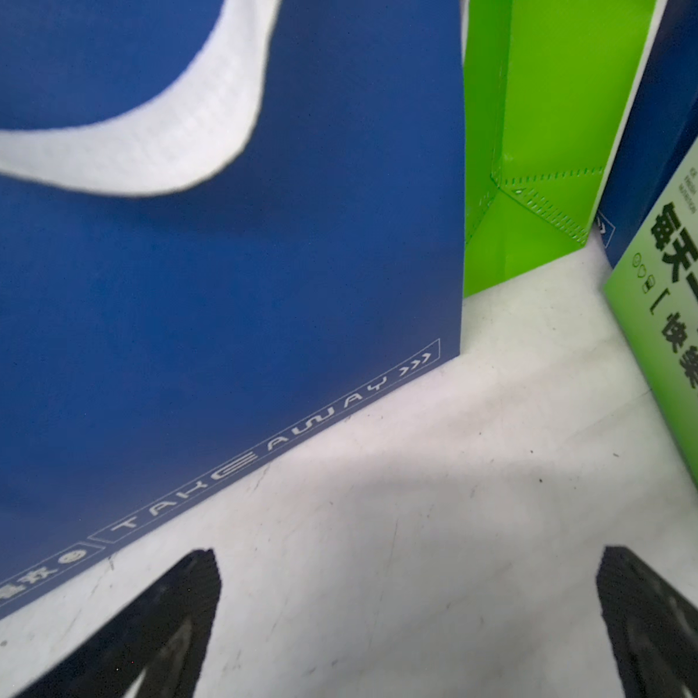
Project the fingertip-to-green bag at x=554, y=61 vector onto the approach axis: how long is it? Use centimeters.
9.4

For the next grasp on the green bag at x=554, y=61, shift left or shift right?
right

Find the gripper-frame vertical offset from the pointing axis to the green bag at x=554, y=61. Use centimeters. Use signs: + is up.
11.0

